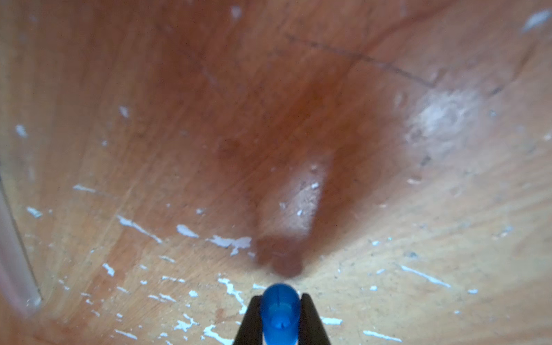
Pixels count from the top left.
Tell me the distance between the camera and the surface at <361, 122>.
It's roughly 0.06 m from the lens.
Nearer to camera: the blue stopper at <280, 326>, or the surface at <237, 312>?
That's the blue stopper at <280, 326>.
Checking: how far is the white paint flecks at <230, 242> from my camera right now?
Around 0.10 m.
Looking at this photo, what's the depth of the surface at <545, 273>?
I'd estimate 0.07 m.
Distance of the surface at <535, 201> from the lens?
Somewhere near 0.06 m.
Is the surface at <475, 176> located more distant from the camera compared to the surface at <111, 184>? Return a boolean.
false
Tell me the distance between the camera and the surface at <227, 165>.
The surface at <227, 165> sits about 0.07 m away.
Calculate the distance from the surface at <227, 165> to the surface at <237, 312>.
My estimate is 0.10 m.
